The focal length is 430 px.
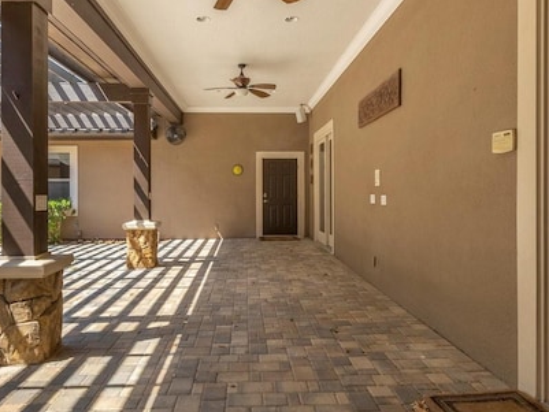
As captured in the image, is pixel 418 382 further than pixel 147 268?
No

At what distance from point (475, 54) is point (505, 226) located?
3.69ft

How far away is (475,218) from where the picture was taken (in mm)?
2828

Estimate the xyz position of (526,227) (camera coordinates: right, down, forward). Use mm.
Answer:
(1324, 114, 2321)

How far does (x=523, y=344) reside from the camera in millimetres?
2357

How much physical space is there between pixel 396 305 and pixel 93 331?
2.77 meters

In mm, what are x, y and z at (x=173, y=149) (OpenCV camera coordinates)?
(-2292, -1265, 9444)

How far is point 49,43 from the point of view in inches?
188

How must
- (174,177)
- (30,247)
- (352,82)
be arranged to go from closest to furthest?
(30,247) < (352,82) < (174,177)

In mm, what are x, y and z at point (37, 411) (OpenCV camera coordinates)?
(-1220, 1055, 2138)

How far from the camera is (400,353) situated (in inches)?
118

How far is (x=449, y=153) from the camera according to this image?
10.4 ft

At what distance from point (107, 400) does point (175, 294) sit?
237cm

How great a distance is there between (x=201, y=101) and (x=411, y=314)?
257 inches

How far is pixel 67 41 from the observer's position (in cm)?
460

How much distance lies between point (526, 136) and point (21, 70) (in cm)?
314

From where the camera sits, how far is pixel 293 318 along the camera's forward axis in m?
3.81

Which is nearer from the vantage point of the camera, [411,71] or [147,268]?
[411,71]

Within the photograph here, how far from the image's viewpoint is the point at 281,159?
9.68 m

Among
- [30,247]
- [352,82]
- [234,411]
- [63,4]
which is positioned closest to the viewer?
[234,411]

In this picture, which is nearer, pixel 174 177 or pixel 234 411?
pixel 234 411

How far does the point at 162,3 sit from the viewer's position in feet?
13.9

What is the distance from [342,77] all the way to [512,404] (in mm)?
5142
